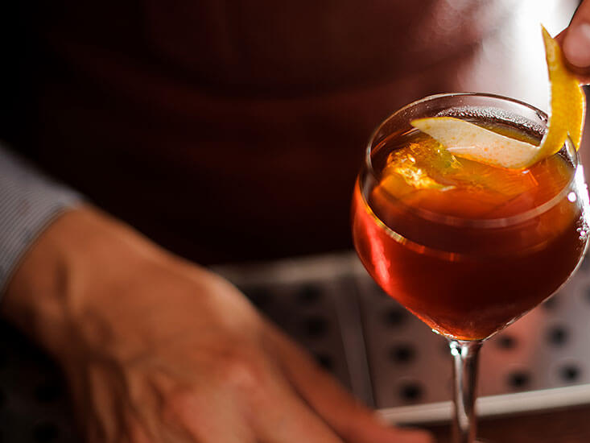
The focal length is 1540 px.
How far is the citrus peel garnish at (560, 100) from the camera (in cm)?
63.8
